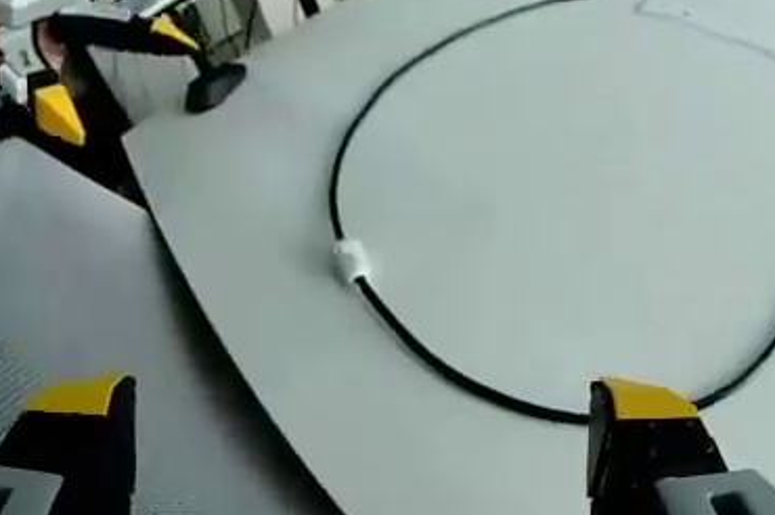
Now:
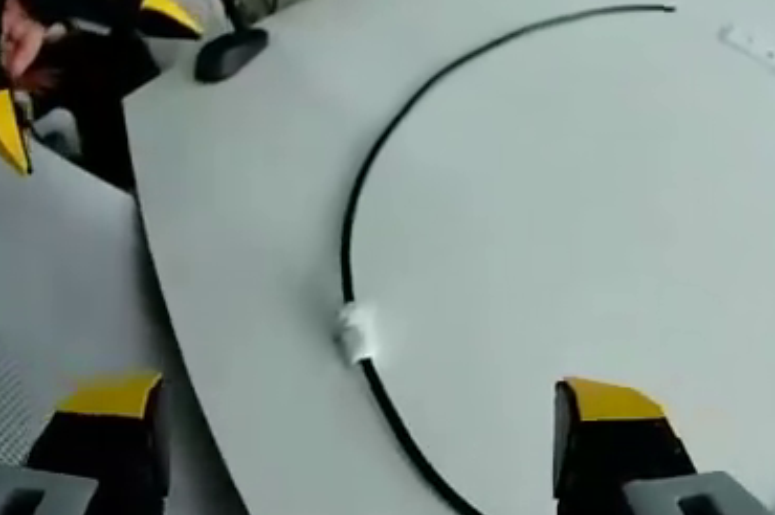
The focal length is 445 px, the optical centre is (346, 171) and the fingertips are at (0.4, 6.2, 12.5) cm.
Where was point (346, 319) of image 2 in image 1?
[339, 250]
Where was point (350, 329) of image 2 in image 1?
[344, 257]
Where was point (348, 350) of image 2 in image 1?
[344, 275]
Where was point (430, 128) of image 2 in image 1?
[393, 112]
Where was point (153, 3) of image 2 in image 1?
[160, 28]
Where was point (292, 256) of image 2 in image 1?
[287, 221]
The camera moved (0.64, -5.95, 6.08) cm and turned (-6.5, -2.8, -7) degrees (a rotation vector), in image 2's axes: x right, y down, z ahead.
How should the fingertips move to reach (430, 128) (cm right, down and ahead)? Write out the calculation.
Same point in image 1: (393, 112)
Lens distortion: small
With the camera's turn undone = (393, 112) rotated by (6.5, 2.8, 7) degrees = (427, 67)
Parallax in y = 67 - 128 = -61 px
Pixels from centre = 67 - 171 = -104 px
Depth = (focal length · move down - pixels from centre · move ahead) / parallax = (445 · (-5.95) - (-104) · 6.08) / (-61) = (-2647.75 - (-632.32)) / (-61) = -2015.43 / (-61) = 33.0 cm
Right of the camera = (x - centre x) · depth / focal length = (430 - 346) · 33.0 / 445 = 6.2 cm
Down from the camera = (y - centre y) · depth / focal length = (128 - 171) · 33.0 / 445 = -3.2 cm
From the fingertips = (right, down, depth) - fingertips = (6.2, -3.2, 33.0) - (0.4, 6.2, 12.5) = (5.8, -9.4, 20.5) cm
Between the fingers? no
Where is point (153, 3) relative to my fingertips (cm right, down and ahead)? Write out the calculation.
Same point in image 1: (160, 28)
Lens distortion: significant, but it mostly cancels in the depth
With the camera's turn undone = (160, 28) rotated by (6.5, 2.8, 7) degrees = (199, -48)
Parallax in y = -48 - 3 = -51 px
Pixels from centre = -48 - 171 = -219 px
Depth = (focal length · move down - pixels from centre · move ahead) / parallax = (445 · (-5.95) - (-219) · 6.08) / (-51) = (-2647.75 - (-1331.52)) / (-51) = -1316.23 / (-51) = 25.8 cm
Right of the camera ≈ -12.7 cm
Down from the camera ≈ -11.1 cm
From the fingertips = (right, down, depth) - fingertips = (-12.7, -11.1, 25.8) - (0.4, 6.2, 12.5) = (-13.1, -17.3, 13.3) cm
Between the fingers? no
